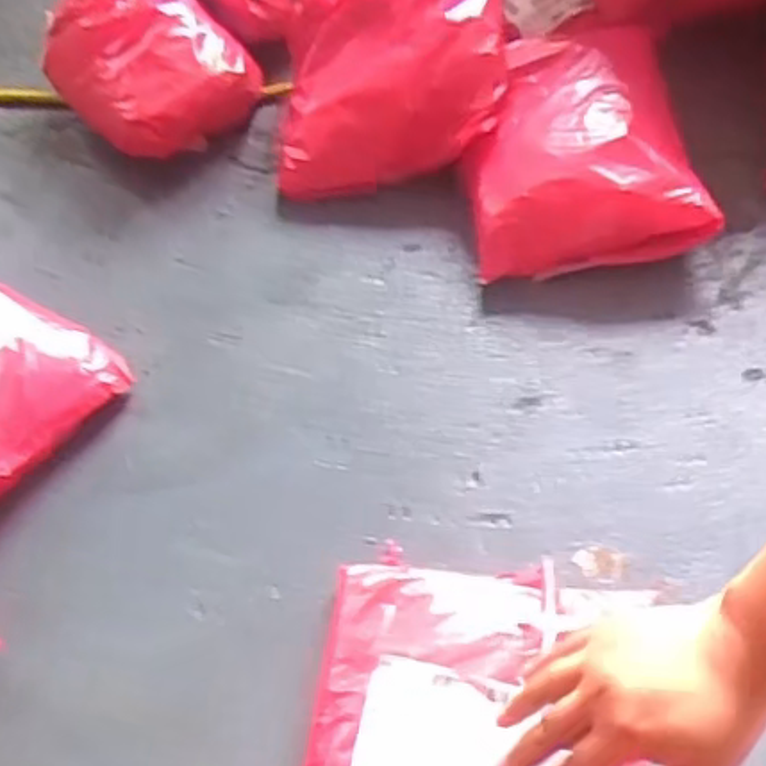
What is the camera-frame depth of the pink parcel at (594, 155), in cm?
77.9
